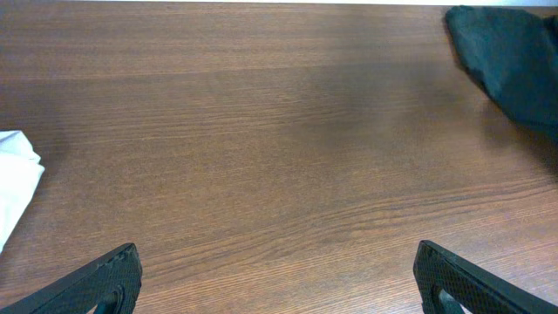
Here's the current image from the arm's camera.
Query: Compute the depth of pixel x=367, y=52 in camera coordinates. Tell me briefly.
Result: From the viewpoint of this photo, pixel x=367, y=52 is 0.498 metres away.
Query: How far back from the lens is pixel x=179, y=259? Tell me briefly.
Result: From the lens, pixel x=179, y=259 is about 0.308 metres away.
Query: how far away is pixel x=229, y=230 from the camera in this shot
Tell me briefly.
Result: The estimated depth of pixel x=229, y=230 from the camera is 0.331 metres.
Query: Camera-to-pixel x=153, y=31 range? Tell me briefly.
Result: Measured from the camera, pixel x=153, y=31 is 0.424 metres away.
Query: Does pixel x=13, y=212 or pixel x=87, y=64 sit farther from the camera? Tell me briefly.
Result: Of pixel x=13, y=212 and pixel x=87, y=64, the one sitting further away is pixel x=87, y=64.
